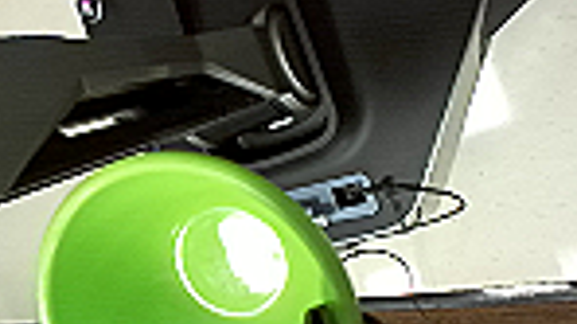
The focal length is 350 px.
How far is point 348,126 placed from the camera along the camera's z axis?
420 millimetres

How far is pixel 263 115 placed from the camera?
403 millimetres

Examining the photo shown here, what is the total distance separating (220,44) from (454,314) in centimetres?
78.0

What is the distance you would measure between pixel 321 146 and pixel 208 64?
169 mm

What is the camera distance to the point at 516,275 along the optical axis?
710mm

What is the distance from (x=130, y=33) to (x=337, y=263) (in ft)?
1.957

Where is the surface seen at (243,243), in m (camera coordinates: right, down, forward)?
(-0.021, 0.038, 0.161)

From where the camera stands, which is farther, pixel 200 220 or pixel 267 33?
pixel 267 33

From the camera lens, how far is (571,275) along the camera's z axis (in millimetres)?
670

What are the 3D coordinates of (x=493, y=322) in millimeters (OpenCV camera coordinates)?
(437, 343, 756)

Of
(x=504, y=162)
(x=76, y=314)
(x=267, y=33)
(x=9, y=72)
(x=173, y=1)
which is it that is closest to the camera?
(x=76, y=314)

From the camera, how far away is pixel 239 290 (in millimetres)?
165

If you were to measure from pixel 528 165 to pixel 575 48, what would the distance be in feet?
0.669

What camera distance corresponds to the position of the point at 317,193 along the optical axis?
0.454 metres

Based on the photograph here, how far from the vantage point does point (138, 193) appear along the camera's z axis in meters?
0.133

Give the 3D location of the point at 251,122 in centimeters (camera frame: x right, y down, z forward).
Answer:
(-4.4, -4.6, 41.5)

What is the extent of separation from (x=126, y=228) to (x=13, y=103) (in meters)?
0.089

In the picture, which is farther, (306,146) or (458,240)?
(458,240)

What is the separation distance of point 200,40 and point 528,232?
0.692m

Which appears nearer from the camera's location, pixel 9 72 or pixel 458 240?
pixel 9 72

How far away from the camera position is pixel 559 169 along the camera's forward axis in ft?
2.054

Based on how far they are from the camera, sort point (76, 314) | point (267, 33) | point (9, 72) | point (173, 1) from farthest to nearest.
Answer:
point (173, 1) → point (267, 33) → point (9, 72) → point (76, 314)

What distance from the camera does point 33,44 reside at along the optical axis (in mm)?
180
